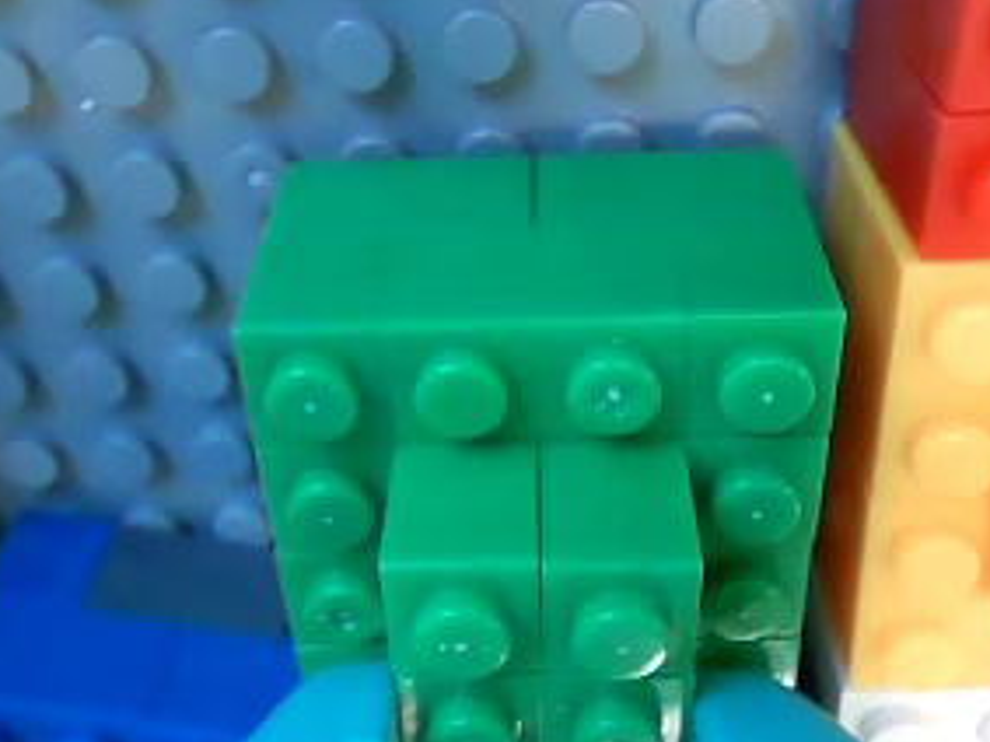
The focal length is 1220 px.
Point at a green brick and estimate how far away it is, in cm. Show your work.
Location: (624, 561)
Edge pixels: (619, 445), (623, 676)
Size in pixels = sqrt((623 - 619)^2 + (676 - 445)^2) = 231 px
Actual size: about 1.2 cm
Depth = focal length * actual size / size in pixels = 1220 * 1.2 / 231 = 6.3 cm
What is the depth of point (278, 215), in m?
0.071
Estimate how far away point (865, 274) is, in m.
0.070
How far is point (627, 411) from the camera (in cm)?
6.3
